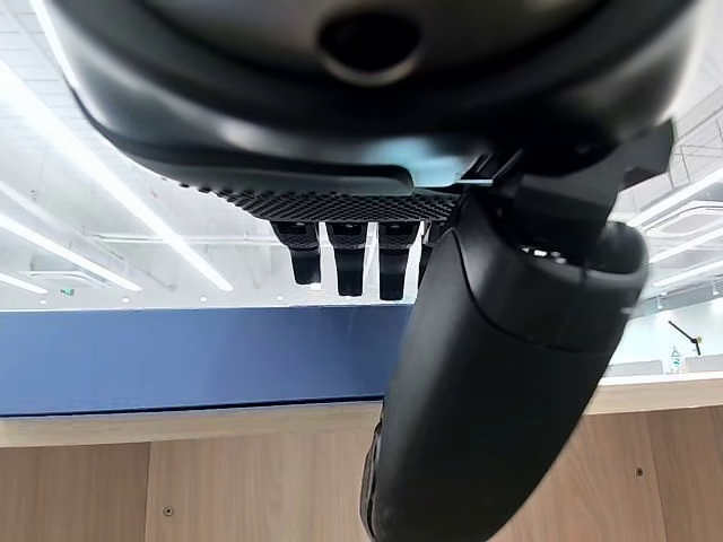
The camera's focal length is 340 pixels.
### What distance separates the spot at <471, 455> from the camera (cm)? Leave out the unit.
6.9

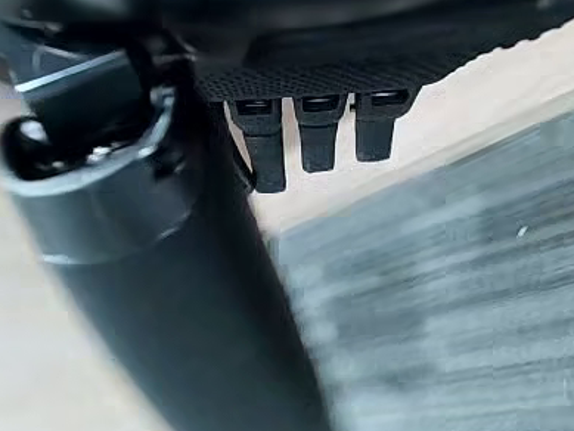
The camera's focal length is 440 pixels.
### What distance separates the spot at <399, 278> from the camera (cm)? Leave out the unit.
70.6

